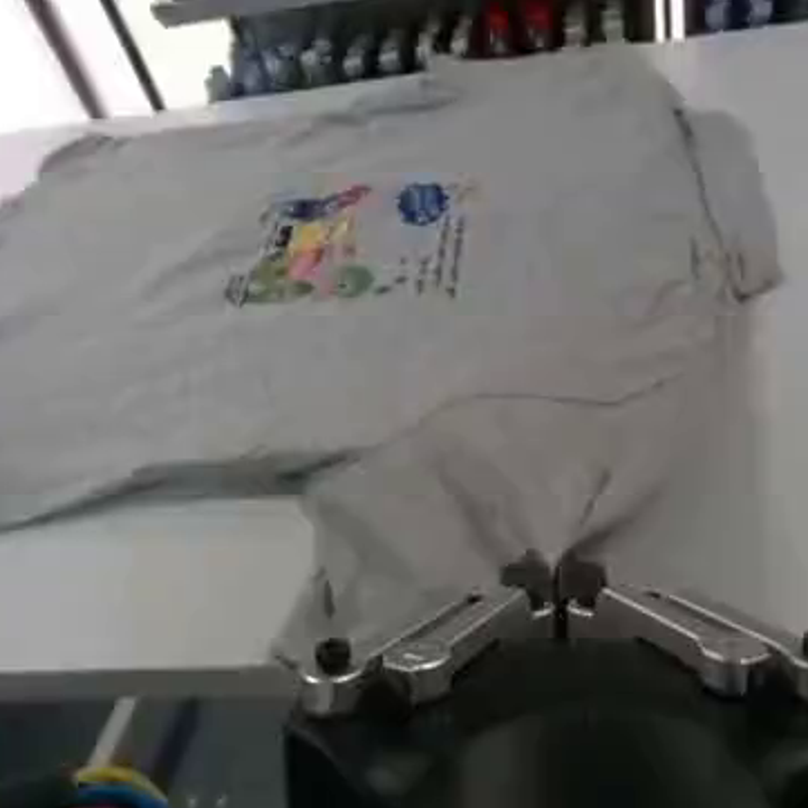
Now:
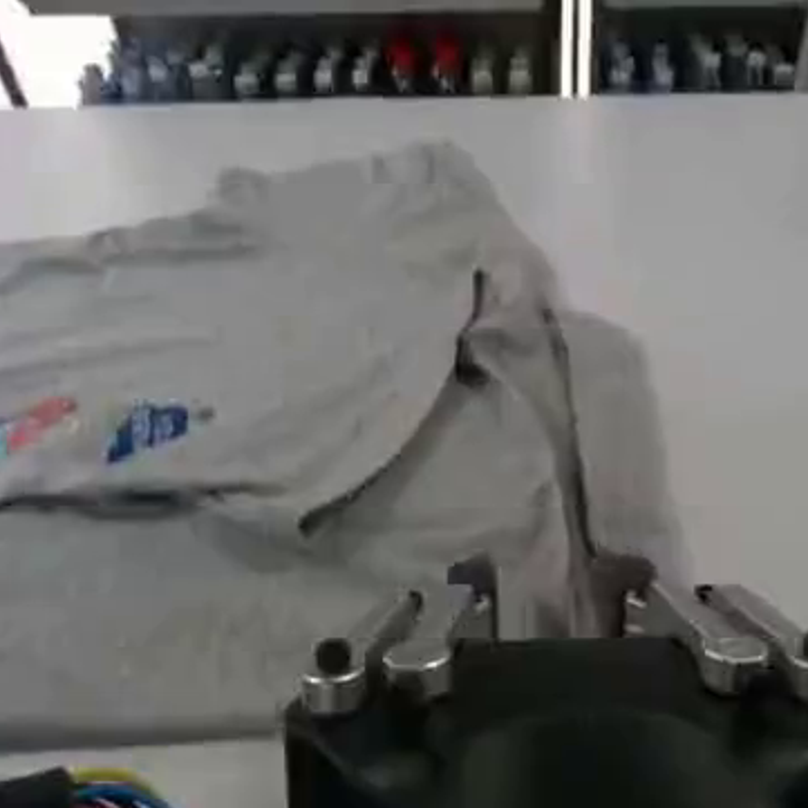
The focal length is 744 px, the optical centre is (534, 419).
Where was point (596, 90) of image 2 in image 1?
[692, 32]
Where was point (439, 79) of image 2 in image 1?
[534, 38]
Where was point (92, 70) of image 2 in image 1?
[217, 71]
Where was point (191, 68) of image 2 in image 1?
[302, 57]
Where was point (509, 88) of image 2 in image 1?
[604, 39]
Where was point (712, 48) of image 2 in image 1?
out of view
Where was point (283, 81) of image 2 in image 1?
[386, 60]
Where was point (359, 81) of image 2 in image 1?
[458, 50]
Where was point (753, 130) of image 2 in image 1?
out of view
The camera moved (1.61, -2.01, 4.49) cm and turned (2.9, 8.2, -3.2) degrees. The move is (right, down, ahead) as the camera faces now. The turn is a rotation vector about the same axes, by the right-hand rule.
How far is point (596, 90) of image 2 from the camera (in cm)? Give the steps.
Same point in image 1: (692, 32)
Lens distortion: small
With the camera's turn undone = (692, 32) rotated by (-2.9, -8.2, 3.2) degrees = (600, 92)
Shift in x = 600 − 596 = 4 px, too small to triangulate
Depth ≈ 127.2 cm
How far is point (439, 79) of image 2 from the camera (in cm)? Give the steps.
Same point in image 1: (534, 38)
Lens distortion: small
With the camera's turn undone = (534, 38) rotated by (-2.9, -8.2, 3.2) degrees = (448, 79)
Shift in x = 448 − 439 = 9 px, too small to triangulate
Depth ≈ 132.9 cm
